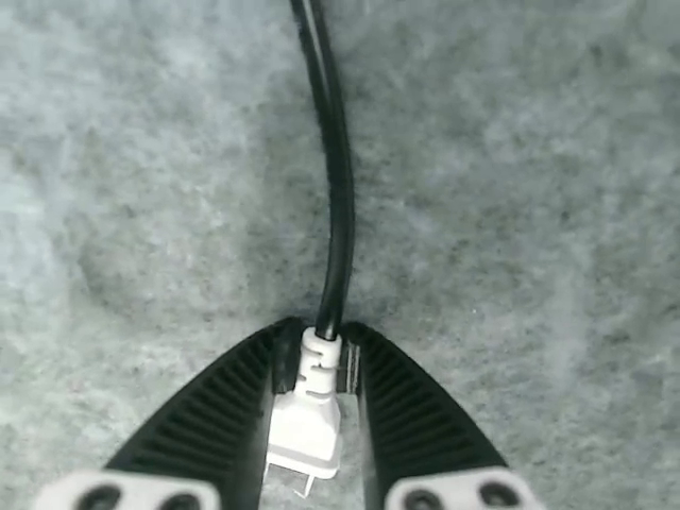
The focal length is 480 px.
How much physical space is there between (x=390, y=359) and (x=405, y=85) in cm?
5.7

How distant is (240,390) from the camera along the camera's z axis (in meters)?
0.097

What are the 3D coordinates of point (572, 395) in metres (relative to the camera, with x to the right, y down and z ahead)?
(0.056, 0.036, 0.123)

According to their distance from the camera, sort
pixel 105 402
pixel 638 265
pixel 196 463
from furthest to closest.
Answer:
pixel 105 402
pixel 638 265
pixel 196 463

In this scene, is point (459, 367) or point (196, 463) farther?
point (459, 367)

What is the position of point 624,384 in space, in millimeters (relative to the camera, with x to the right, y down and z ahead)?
(69, 32, 121)

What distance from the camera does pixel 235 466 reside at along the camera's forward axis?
8.1cm

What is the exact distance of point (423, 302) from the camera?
11.1 cm

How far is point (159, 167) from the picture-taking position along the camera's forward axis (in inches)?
3.83

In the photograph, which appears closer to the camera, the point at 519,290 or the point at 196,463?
the point at 196,463

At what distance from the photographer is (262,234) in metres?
0.104

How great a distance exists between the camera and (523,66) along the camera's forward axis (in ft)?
0.286

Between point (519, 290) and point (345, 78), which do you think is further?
point (519, 290)

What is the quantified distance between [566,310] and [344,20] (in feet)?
0.259

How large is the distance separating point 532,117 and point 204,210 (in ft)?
0.224

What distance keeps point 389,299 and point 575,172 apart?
0.154 ft

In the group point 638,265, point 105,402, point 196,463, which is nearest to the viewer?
point 196,463

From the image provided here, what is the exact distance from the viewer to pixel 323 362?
109 millimetres

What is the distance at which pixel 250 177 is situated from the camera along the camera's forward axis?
3.86 inches

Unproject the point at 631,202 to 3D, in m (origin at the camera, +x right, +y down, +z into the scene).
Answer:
(0.058, -0.011, 0.099)

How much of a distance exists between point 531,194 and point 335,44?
49 millimetres

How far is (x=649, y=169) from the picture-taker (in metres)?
0.096

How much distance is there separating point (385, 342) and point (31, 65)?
0.090 meters
